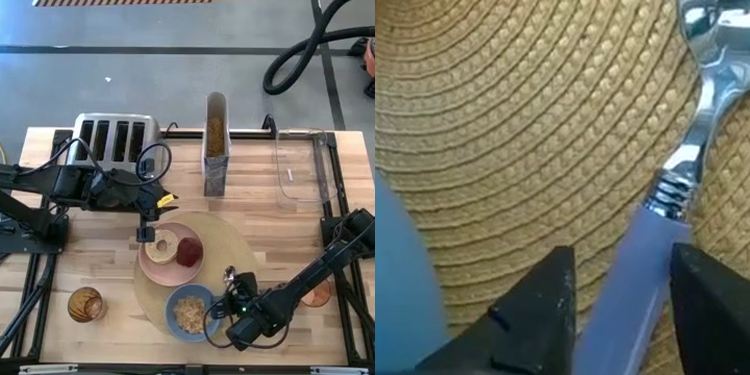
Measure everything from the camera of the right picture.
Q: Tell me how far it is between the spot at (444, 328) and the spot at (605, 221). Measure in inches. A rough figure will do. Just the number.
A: 2
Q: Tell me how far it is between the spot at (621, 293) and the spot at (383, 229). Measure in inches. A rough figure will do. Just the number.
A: 2
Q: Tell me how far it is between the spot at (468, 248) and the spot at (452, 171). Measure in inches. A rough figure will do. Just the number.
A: 1
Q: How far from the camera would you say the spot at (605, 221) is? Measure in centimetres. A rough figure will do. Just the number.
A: 12
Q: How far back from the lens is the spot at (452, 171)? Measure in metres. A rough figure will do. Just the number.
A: 0.14
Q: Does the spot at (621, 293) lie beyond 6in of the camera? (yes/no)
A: No.
